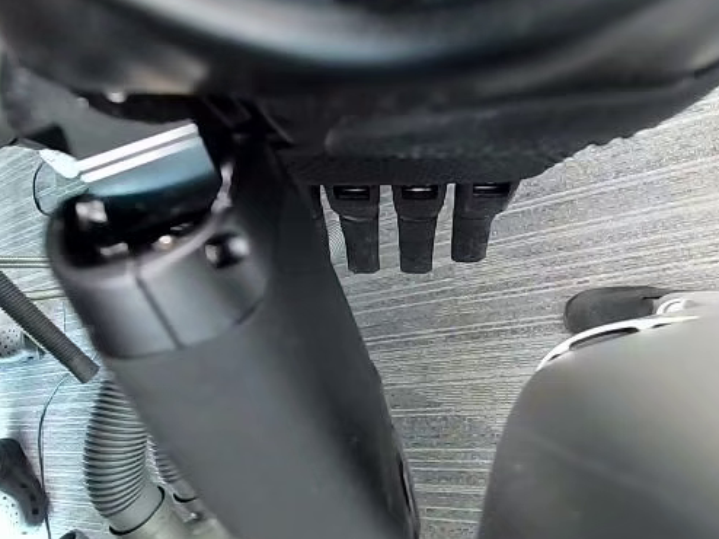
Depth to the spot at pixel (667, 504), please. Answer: Approximately 9.5 centimetres.
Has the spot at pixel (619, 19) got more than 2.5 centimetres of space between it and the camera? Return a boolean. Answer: True
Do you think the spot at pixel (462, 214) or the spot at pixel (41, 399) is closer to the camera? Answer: The spot at pixel (462, 214).
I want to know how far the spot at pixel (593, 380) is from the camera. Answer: Approximately 13.6 centimetres.
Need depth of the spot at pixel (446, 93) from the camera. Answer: Approximately 4.8 centimetres.
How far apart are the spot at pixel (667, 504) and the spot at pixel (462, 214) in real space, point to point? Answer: Approximately 9.5 centimetres.
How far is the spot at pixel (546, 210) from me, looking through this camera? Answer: Approximately 59.0 centimetres.
